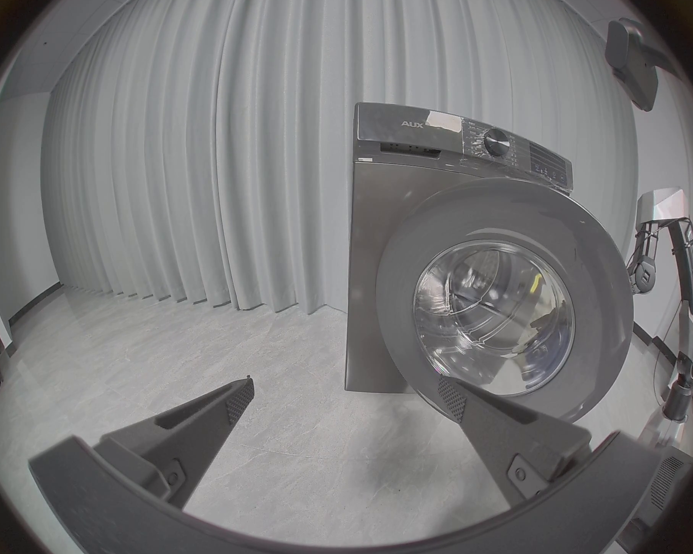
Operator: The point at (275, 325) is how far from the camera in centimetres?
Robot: 100.0 cm
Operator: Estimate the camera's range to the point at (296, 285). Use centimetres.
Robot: 105.7 cm
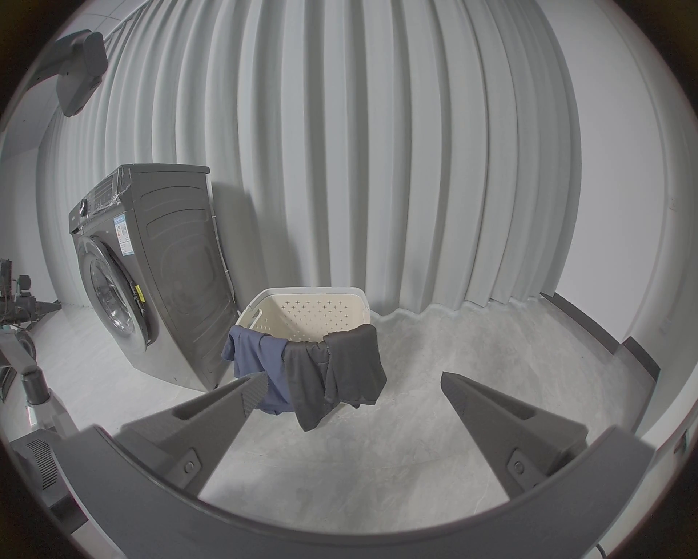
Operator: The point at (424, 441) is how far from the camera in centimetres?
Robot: 46.0 cm
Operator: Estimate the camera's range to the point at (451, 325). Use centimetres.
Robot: 98.1 cm
